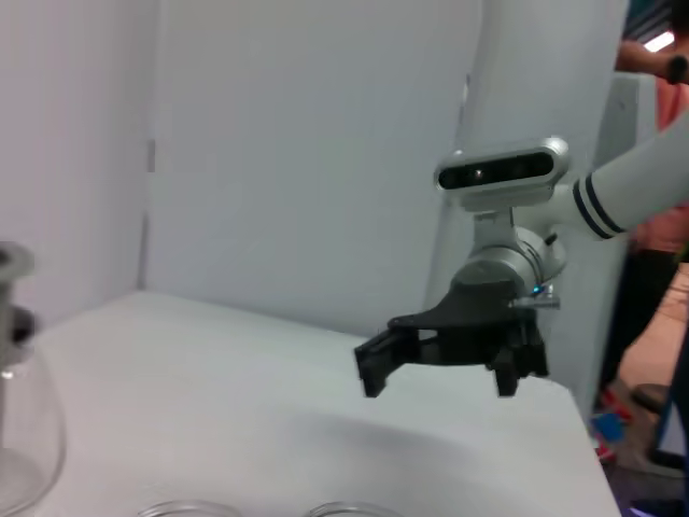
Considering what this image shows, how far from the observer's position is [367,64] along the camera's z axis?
2.825 feet

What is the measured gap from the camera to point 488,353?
16.58 inches

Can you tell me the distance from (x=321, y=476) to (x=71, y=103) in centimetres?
47.5

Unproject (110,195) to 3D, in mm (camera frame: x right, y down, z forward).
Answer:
(-284, -85, 826)

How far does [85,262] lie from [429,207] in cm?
44.3

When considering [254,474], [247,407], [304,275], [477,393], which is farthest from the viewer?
[304,275]

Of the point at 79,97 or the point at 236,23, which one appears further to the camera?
the point at 236,23

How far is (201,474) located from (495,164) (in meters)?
0.32

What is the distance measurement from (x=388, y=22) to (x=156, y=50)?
0.31 meters

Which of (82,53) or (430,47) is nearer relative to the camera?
(82,53)

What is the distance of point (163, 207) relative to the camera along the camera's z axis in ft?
3.03

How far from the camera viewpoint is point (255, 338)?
2.689ft

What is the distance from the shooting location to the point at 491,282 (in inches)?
18.32

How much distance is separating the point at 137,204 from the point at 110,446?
44.8cm

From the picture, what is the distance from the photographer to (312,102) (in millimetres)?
876

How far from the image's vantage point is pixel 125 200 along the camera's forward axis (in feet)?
2.83

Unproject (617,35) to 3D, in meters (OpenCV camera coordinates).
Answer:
(0.371, -0.303, 0.879)

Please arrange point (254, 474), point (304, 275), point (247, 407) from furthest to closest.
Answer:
1. point (304, 275)
2. point (247, 407)
3. point (254, 474)

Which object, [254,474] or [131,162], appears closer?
[254,474]

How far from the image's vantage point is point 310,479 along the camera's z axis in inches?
20.43

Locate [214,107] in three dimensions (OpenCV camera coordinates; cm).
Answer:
(-16.6, -21.1, 89.1)

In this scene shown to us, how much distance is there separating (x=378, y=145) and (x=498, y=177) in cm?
44.5

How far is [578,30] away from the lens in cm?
87.9
